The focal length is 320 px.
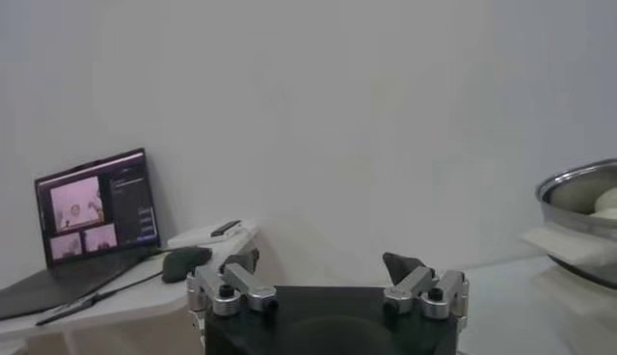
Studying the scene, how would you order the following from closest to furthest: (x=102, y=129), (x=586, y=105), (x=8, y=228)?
(x=586, y=105) < (x=102, y=129) < (x=8, y=228)

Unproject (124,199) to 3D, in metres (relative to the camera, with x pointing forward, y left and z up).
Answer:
(0.805, 0.473, -0.052)

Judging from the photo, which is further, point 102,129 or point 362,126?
point 102,129

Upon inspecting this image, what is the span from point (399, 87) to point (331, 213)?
313 millimetres

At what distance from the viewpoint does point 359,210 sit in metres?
0.719

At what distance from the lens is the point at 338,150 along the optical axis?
2.322ft

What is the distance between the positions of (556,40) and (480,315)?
0.529m

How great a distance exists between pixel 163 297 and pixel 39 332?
21.6 cm

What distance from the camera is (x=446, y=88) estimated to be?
64.5 centimetres

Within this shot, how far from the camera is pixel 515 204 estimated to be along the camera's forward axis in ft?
2.145

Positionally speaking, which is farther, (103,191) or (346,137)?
(103,191)

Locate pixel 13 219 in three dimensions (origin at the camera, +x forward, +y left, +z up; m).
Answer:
(0.925, 0.872, -0.119)

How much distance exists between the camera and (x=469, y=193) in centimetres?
66.7

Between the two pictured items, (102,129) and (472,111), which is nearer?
(472,111)

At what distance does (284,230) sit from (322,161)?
18.9 centimetres

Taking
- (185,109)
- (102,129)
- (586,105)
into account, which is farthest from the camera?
(102,129)

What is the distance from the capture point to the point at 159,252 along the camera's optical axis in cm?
72.6

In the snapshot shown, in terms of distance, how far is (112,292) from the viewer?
1.763 ft

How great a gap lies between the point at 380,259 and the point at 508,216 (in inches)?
11.15

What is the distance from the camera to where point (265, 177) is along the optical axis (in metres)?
0.752

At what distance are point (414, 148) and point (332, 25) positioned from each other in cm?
31.3

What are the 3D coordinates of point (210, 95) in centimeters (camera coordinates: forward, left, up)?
(75.0, 23.5, 19.8)

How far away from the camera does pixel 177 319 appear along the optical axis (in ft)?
2.830
